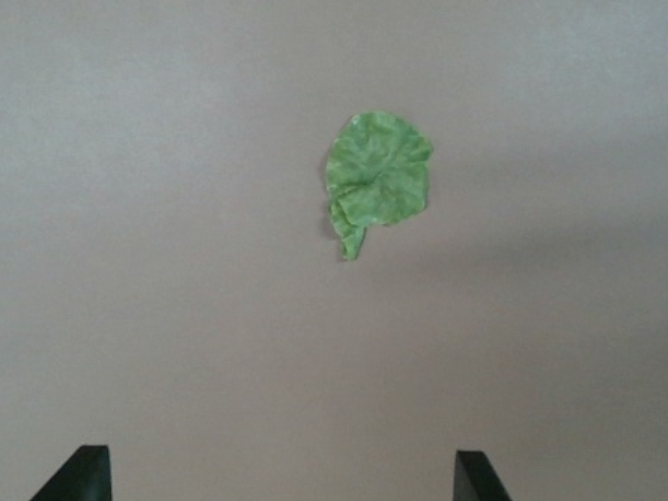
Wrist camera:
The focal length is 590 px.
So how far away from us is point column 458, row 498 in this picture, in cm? Somewhere near 14.8 cm.
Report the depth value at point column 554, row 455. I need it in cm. It's 65.4 cm away.
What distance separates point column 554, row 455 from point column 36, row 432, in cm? Roughly 57.4 cm in a straight line.
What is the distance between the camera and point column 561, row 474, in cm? Roughly 65.9 cm from the viewpoint.
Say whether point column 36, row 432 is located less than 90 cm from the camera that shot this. Yes.
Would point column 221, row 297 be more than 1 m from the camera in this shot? No.
